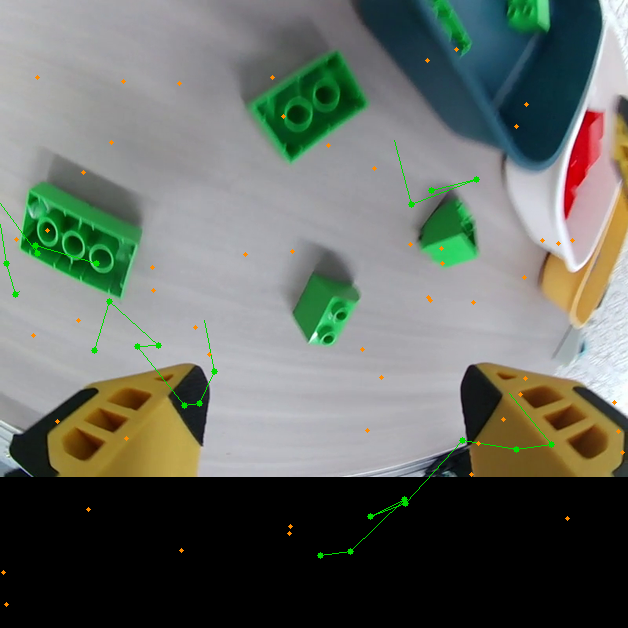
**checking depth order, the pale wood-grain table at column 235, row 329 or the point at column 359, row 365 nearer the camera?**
the pale wood-grain table at column 235, row 329

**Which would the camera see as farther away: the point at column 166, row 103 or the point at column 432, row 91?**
the point at column 432, row 91

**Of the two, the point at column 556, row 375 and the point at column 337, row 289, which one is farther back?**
the point at column 556, row 375

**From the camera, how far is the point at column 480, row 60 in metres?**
approximately 0.190 m

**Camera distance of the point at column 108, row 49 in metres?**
approximately 0.109 m

